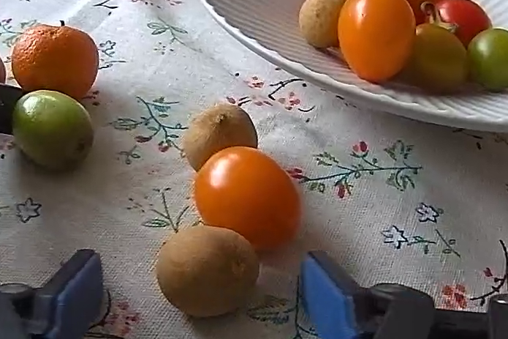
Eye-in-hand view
- The brown fruit near 207,268 width?
- Approximately 2.9cm
- Find the depth of the orange tomato near 243,192.
- Approximately 16.2cm
